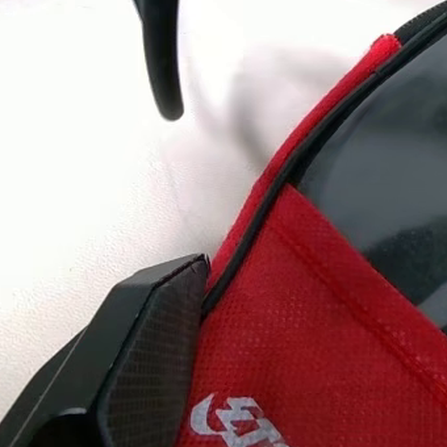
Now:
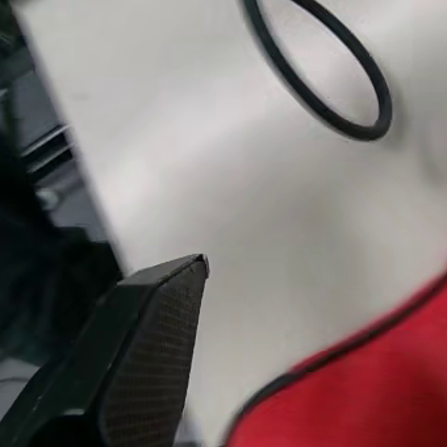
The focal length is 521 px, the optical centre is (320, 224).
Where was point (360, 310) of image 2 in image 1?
hidden
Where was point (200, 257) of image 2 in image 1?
on the gripper
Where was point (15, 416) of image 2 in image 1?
on the gripper
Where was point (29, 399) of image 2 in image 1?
on the gripper
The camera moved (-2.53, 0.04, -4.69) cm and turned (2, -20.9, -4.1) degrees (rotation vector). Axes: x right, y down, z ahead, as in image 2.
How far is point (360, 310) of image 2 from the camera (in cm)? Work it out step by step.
Match in image 1: hidden, so can't triangulate
Depth ≈ 20.3 cm
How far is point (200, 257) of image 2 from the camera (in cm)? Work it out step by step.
Match in image 1: it moves with the camera, so can't triangulate
Depth ≈ 10.7 cm
